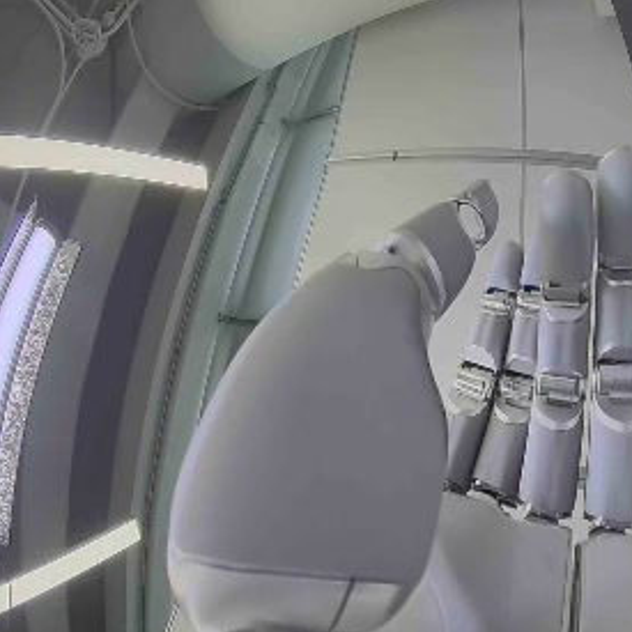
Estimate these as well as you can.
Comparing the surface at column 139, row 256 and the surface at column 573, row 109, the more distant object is the surface at column 139, row 256.
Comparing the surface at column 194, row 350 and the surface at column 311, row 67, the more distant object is the surface at column 311, row 67.
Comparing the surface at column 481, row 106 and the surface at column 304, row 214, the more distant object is the surface at column 304, row 214.
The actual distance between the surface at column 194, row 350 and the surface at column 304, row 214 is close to 0.87 m.
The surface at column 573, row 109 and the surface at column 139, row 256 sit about 2.30 m from each other.
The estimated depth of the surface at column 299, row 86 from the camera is 2.06 m.
